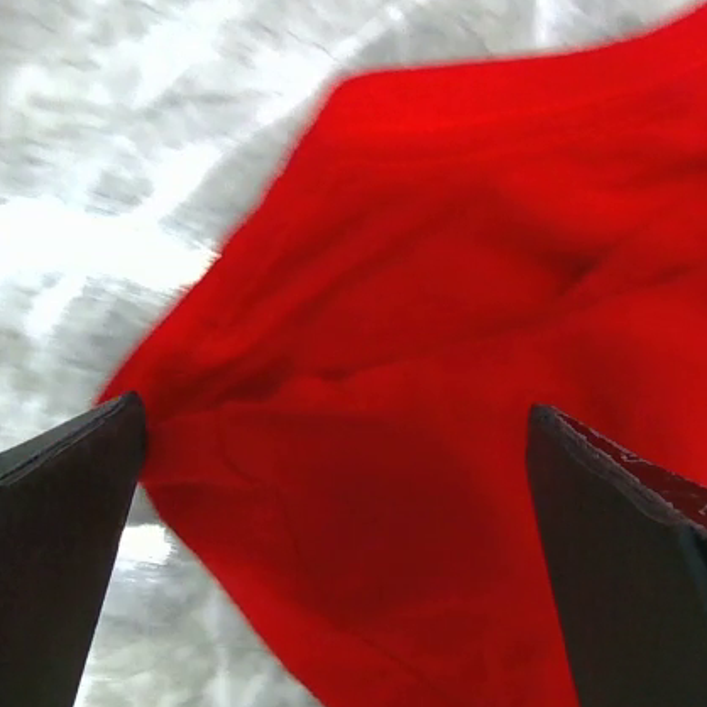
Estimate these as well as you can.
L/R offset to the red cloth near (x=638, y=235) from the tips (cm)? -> 7.9 right
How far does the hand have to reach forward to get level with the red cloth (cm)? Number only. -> 5.2
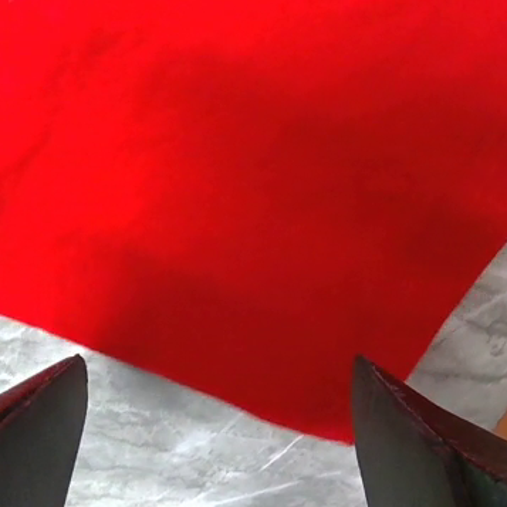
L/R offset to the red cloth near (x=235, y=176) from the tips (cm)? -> 0.5 right
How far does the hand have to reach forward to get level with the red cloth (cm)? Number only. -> 3.1
